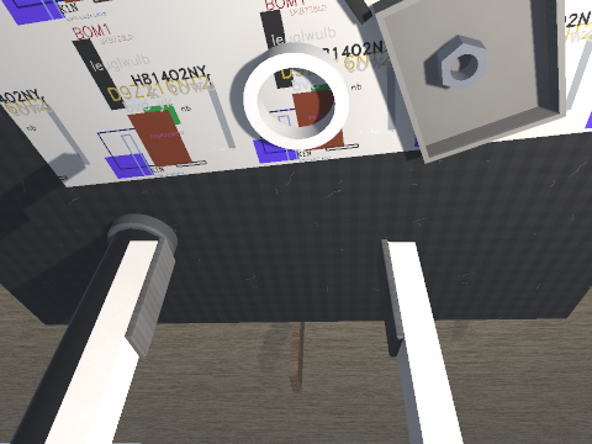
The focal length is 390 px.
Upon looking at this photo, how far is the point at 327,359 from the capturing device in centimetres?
266.8

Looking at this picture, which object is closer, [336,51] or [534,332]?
[336,51]

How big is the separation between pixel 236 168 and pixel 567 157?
0.385m

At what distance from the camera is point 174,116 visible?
422 mm

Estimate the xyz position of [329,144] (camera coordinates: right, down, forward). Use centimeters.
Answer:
(3.9, -8.7, 43.5)

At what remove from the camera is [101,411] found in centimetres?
9.1

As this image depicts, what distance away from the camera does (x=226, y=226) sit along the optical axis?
0.542 metres

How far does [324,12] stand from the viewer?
33.8 centimetres

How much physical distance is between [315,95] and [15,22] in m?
0.279

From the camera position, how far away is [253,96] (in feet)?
1.225

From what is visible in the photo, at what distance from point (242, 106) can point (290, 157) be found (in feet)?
0.261

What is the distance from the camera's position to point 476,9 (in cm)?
32.3

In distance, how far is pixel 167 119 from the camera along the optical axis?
16.74 inches

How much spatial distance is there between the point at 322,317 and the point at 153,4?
1.765 ft

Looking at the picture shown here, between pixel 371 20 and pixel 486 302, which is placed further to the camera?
pixel 486 302

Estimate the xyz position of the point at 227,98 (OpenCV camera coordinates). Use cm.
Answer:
(-7.0, -12.8, 40.3)

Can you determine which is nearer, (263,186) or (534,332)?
(263,186)

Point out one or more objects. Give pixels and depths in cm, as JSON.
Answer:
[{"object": "tray", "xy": [507, 84], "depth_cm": 36.8}, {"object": "nut", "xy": [469, 70], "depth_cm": 35.1}]
